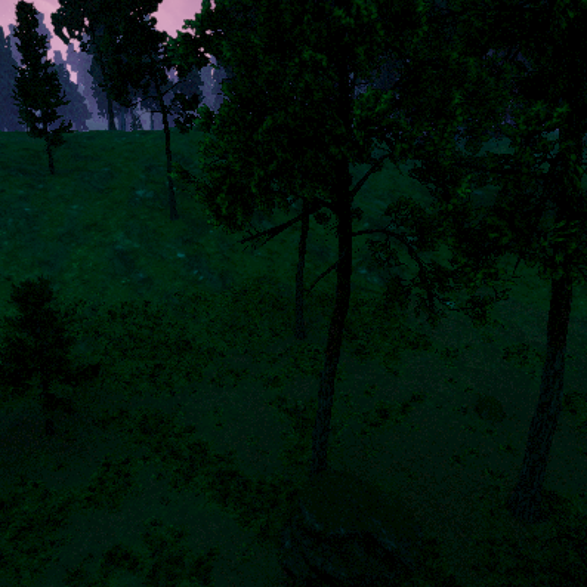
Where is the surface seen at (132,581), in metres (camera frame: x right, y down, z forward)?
(-6.19, 11.17, 19.27)

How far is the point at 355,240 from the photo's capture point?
48.2 m

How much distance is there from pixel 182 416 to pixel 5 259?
23052 mm

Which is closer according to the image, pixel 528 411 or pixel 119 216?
pixel 528 411

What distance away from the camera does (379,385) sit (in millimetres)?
30667

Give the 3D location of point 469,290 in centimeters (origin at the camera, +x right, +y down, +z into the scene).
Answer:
(494, -9, 1297)

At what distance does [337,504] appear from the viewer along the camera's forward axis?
20108 millimetres

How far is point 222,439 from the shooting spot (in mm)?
26870

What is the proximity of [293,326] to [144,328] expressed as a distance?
1115 cm

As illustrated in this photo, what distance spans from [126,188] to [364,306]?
3008cm

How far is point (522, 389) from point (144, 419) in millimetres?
23372

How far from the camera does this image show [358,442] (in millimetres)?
26570

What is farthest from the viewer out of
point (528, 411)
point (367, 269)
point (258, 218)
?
point (258, 218)

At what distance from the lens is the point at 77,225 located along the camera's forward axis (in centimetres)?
4506

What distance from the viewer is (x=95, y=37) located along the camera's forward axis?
62.5 m

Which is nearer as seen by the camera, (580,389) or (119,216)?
(580,389)

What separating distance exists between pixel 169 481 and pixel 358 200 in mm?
40630

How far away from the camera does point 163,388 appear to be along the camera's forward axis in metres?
31.1

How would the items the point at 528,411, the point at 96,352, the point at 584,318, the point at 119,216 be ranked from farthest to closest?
the point at 119,216, the point at 584,318, the point at 96,352, the point at 528,411

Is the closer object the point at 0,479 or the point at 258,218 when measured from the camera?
the point at 0,479

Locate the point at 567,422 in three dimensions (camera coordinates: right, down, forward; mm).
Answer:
(15913, 7430, 26999)

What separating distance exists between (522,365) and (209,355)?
2161 cm

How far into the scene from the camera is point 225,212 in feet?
45.0
